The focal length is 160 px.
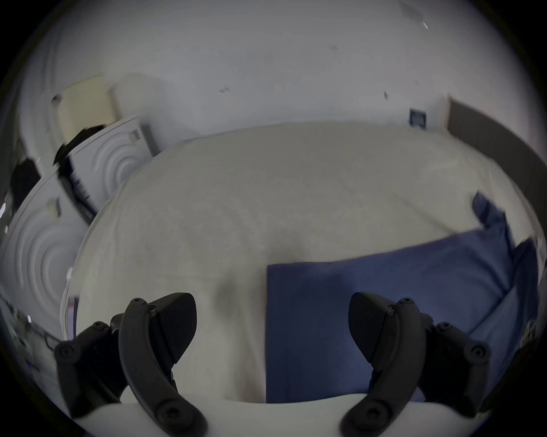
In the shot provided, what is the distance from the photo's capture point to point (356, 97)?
2.332 ft

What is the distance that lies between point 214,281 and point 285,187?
208mm

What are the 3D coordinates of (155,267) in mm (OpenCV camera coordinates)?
(-203, 83, 223)

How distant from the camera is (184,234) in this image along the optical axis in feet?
0.866

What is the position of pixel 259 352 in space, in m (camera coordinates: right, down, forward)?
(-0.014, 0.135, 0.126)

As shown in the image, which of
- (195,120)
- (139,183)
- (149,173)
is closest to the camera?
(139,183)

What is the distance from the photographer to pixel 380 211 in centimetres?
22.4

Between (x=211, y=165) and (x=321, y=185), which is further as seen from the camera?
(x=211, y=165)

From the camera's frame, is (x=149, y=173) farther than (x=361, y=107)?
No

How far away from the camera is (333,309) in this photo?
5.73 inches

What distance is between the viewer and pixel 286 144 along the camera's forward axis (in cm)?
48.4

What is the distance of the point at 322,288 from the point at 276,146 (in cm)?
44.7

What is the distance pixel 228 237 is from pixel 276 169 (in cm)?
20.4

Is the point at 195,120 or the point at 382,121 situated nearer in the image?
the point at 382,121

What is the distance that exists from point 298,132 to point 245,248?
0.538 meters

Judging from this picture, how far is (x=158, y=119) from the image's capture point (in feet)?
2.659

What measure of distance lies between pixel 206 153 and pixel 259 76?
57.8cm

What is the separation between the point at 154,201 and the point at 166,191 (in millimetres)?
48

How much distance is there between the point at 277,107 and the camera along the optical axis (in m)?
0.806

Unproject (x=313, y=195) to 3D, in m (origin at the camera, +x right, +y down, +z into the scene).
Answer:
(0.069, -0.042, 0.278)

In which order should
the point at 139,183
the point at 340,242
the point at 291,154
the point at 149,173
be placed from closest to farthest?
the point at 340,242 → the point at 291,154 → the point at 139,183 → the point at 149,173

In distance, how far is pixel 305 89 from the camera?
28.37 inches

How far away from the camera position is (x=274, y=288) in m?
0.176
